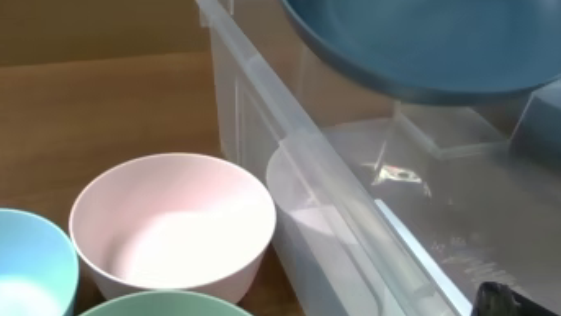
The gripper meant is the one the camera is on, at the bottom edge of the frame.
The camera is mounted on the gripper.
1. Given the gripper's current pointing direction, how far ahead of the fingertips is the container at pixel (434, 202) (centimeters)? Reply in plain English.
About 25.2 cm, forward only.
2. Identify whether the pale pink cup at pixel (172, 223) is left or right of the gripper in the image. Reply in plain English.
The answer is left.
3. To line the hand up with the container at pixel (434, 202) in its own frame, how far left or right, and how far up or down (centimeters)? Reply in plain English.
To line the gripper up with the container at pixel (434, 202) in its own frame, it should move 15.7 cm to the right and 15.2 cm down.
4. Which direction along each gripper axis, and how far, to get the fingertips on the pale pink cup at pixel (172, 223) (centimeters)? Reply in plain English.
Shift 3.1 cm to the left, 14.6 cm down and 22.0 cm forward.
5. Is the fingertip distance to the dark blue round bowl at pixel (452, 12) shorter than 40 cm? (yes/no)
Yes.
